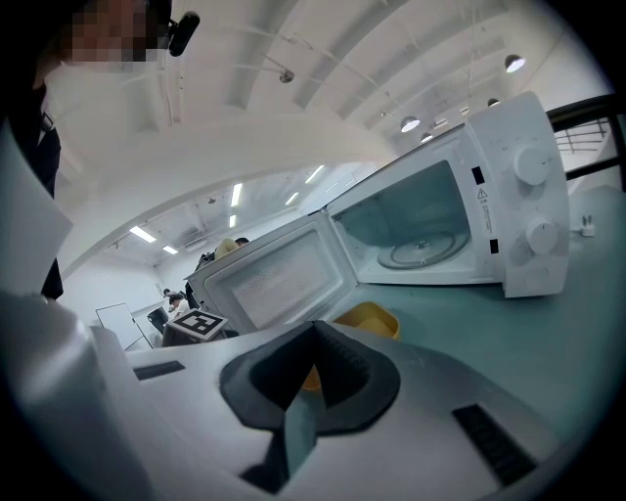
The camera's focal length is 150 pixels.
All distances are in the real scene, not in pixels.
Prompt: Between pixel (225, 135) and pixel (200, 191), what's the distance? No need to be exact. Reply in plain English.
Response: The distance of pixel (225, 135) from pixel (200, 191) is about 4 ft.

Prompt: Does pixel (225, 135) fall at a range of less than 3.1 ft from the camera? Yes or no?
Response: no

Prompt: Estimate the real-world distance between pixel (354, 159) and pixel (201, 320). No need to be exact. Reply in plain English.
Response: A string stretched from pixel (354, 159) to pixel (201, 320) would measure 14 ft.

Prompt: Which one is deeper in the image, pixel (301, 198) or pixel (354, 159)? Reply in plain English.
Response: Comparing pixel (354, 159) with pixel (301, 198), the object at greater depth is pixel (301, 198).

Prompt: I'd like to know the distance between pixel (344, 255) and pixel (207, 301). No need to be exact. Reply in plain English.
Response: The distance from pixel (344, 255) to pixel (207, 301) is 1 ft.

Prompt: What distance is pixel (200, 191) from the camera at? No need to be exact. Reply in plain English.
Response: Relative to the camera, pixel (200, 191) sits at a depth of 6 ft.

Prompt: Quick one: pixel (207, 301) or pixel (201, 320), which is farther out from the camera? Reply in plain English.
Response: Given pixel (201, 320) and pixel (207, 301), the farther one from the lens is pixel (207, 301).

